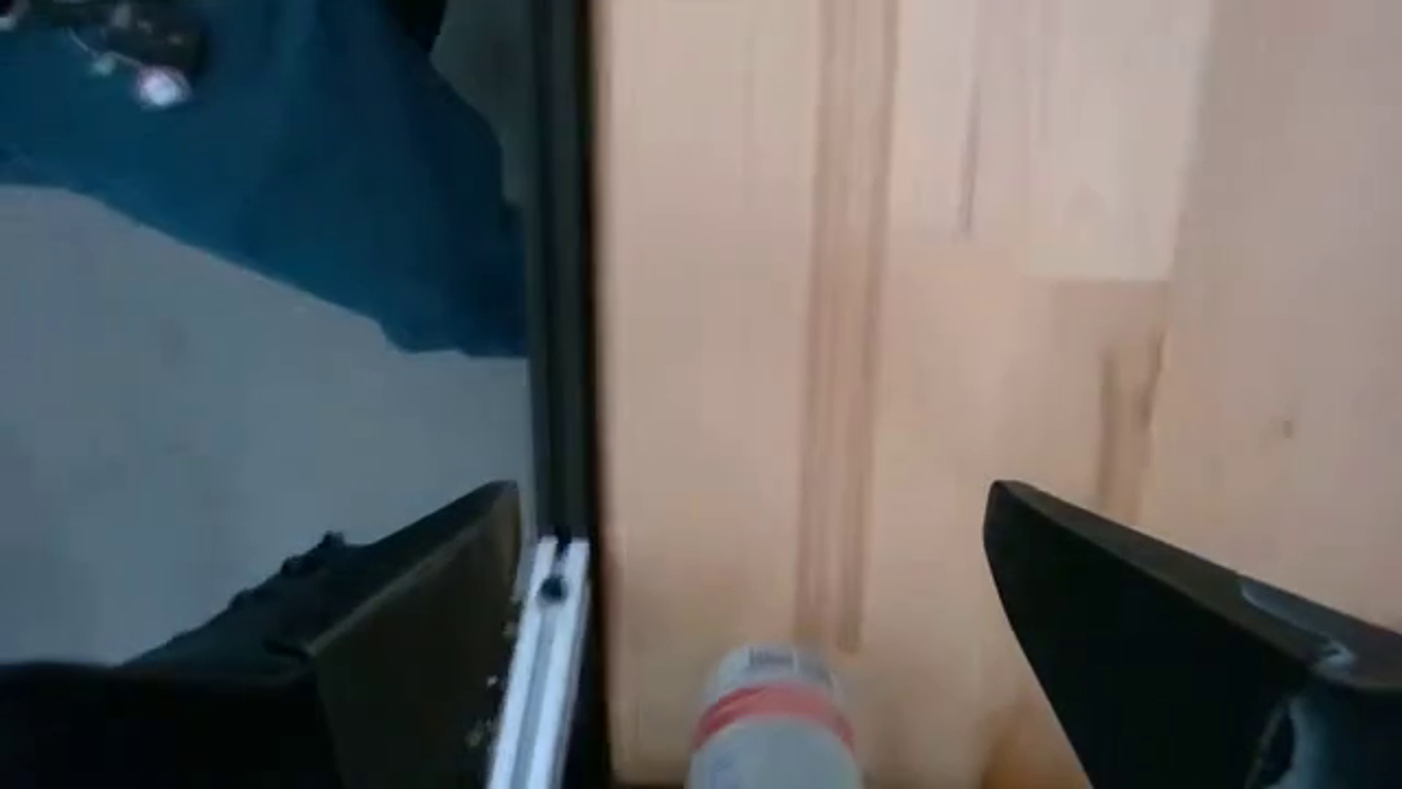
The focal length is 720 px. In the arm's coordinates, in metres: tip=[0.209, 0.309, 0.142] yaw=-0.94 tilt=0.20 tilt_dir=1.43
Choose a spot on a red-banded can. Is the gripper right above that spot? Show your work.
Red-banded can: pixel (754, 713)
Going straight down, the gripper lands at: (789, 357)
Offset right in the image ~ -0.006 m
Offset up in the image ~ -0.105 m
Image right, in the arm's axes = (cos(yaw), sin(yaw)) = (cos(-0.94), sin(-0.94)) = (0.590, -0.808)
Image up, in the arm's axes = (-sin(yaw), cos(yaw)) = (0.808, 0.590)
Move = offset right * image right + offset up * image up = -0.006 * (0.590, -0.808) + (-0.105) * (0.808, 0.590) = (-0.088, -0.057) m
Goal = tip + move = (0.209, 0.309) + (-0.088, -0.057) = (0.121, 0.252) m
Distance to move = sqrt((-0.088)**2 + (-0.057)**2) = 0.105 m
Lined up (within 0.02 m)? 0.105 >= 0.02, so no
